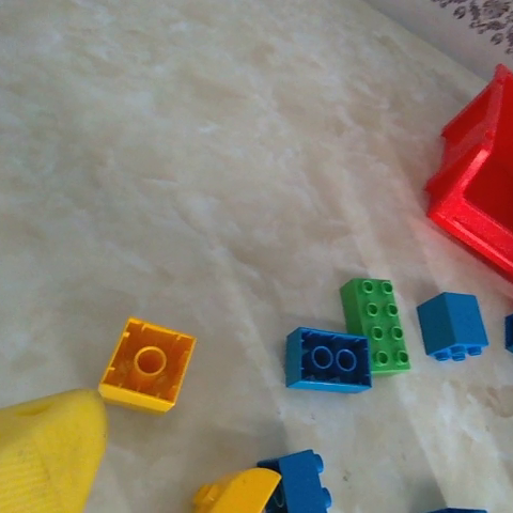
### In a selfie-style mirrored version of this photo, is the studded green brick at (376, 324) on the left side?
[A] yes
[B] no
[A]

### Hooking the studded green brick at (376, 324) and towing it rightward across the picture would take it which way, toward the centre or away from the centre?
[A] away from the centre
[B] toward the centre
[A]

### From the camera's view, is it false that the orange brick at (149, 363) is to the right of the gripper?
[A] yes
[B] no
[A]

